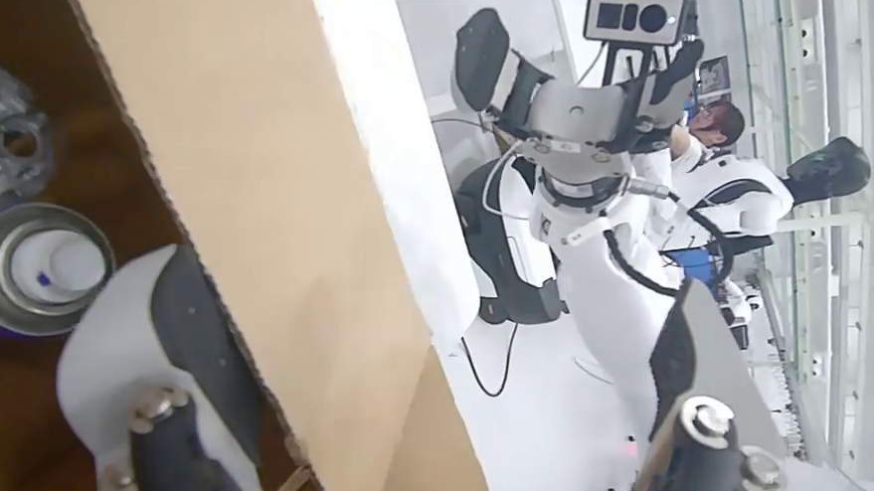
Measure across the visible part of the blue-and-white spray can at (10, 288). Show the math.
Actual size ≈ 4.0 cm
Endpoints: (10, 208), (10, 338)
Apparent size = 338 − 208 = 130 px
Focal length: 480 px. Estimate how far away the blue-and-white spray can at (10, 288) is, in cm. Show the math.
Depth = focal length × actual size ÷ apparent size = 480 × 4.0 ÷ 130 = 14.8 cm
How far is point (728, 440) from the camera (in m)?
0.07
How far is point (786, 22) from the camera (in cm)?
650.9
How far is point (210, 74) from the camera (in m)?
0.12
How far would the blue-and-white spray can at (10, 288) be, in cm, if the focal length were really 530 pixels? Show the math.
Depth = focal length × actual size ÷ apparent size = 530 × 4.0 ÷ 130 = 16.3 cm
